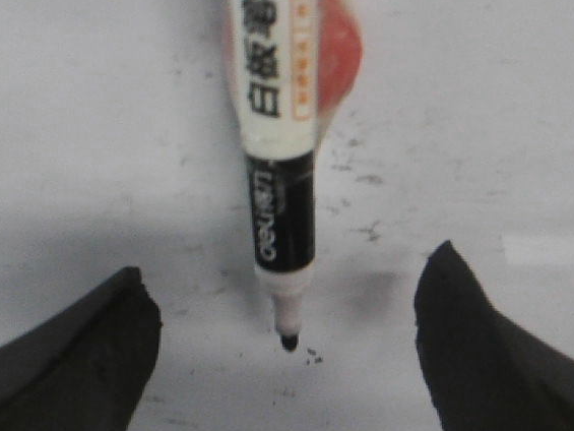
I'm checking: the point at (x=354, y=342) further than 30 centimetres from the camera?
No

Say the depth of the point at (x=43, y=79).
Roughly 12.5 centimetres

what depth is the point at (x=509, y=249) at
Roughly 14.1 centimetres

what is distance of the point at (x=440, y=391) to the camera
Roughly 10.3 centimetres

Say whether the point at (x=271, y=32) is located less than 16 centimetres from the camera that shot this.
Yes

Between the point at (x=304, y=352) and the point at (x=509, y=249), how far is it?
Roughly 7.2 centimetres

